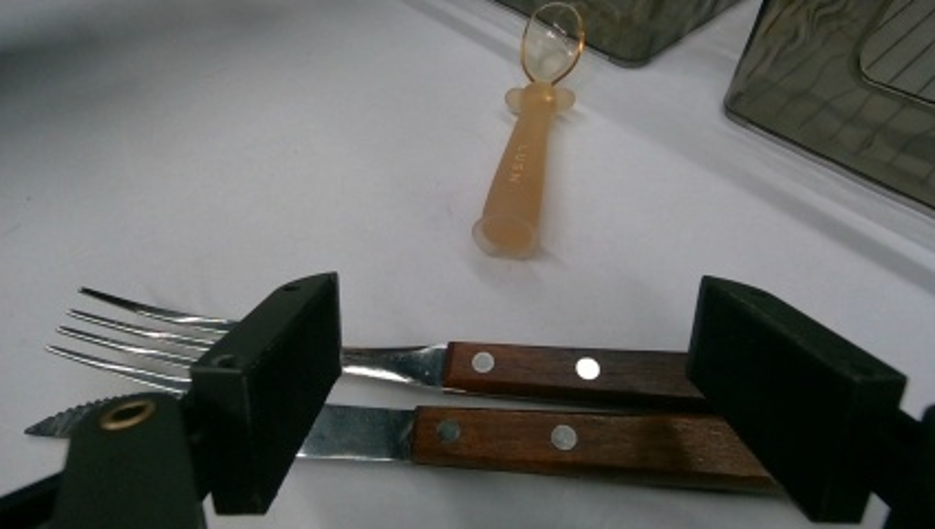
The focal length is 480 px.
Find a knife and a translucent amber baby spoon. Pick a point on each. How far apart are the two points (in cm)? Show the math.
Knife: pixel (653, 448), depth: about 10.9 cm
Translucent amber baby spoon: pixel (554, 36), depth: about 22.6 cm
Gap across the image: about 15.0 cm
Depth gap = 22.6 - 10.9 = 11.7 cm
Straight-line distance = sqrt(gap across the image^2 + depth gap^2) = sqrt(15.0^2 + 11.7^2) = 19.0 cm
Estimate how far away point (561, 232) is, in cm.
15.9
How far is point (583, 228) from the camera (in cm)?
16.0
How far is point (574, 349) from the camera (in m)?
0.125
